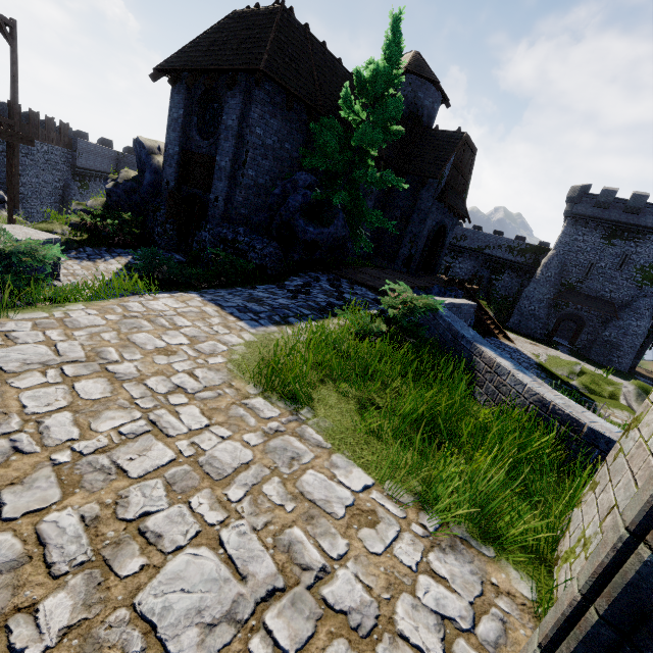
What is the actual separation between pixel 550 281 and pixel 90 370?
1767 inches

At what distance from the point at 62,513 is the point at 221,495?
0.87 meters

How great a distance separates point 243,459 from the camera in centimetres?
258

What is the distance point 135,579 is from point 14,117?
33703mm

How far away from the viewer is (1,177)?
2381 centimetres

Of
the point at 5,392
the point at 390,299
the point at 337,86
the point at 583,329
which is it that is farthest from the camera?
the point at 583,329

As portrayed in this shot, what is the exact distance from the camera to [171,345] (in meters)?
3.96

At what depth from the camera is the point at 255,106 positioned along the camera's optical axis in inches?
472

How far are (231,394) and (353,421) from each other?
133 centimetres

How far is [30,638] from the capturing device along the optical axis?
1350 millimetres

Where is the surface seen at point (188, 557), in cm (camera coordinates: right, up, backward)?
(-76, -128, -180)

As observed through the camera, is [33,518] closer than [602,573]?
No

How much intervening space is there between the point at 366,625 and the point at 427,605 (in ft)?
1.38

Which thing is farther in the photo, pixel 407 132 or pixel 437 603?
pixel 407 132

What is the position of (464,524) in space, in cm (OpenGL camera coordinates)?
(108, -155, -256)

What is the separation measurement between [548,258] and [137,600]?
150ft

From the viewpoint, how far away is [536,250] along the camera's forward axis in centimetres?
4084

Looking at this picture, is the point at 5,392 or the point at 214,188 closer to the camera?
the point at 5,392

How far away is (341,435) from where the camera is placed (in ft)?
10.6

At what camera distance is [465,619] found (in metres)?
1.90

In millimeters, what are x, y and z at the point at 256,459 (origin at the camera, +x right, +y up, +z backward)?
(-560, -1067, -2617)

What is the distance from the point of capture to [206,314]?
5195 millimetres

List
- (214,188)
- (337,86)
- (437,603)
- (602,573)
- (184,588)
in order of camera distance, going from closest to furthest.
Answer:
(602,573), (184,588), (437,603), (214,188), (337,86)
